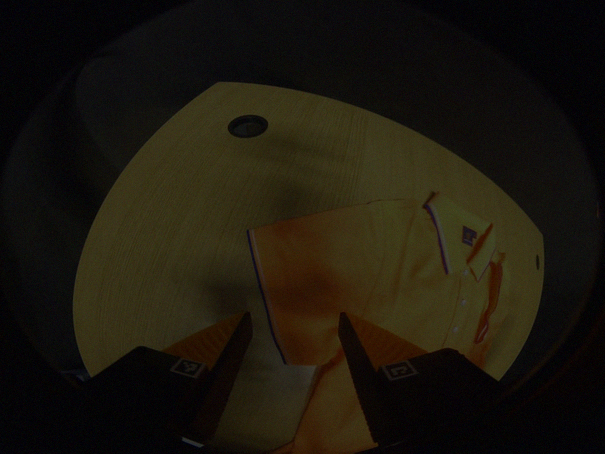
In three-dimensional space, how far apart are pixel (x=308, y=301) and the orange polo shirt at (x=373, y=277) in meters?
Estimated: 0.069m.
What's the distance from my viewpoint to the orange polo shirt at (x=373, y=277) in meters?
About 0.185m.
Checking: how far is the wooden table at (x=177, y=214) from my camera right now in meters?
The depth is 0.176m.
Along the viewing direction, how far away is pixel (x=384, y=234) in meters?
It's about 0.201m away.
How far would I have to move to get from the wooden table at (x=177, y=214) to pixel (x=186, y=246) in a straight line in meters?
That's roughly 0.040m.
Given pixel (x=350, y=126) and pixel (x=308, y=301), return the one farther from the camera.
Pixel (x=350, y=126) is the farther one.
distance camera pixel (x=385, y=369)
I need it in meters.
Somewhere near 0.062m.
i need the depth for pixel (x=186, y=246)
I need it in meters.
0.168m, roughly.
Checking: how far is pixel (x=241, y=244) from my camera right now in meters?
Approximately 0.177m.
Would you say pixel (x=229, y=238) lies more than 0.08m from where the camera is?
yes
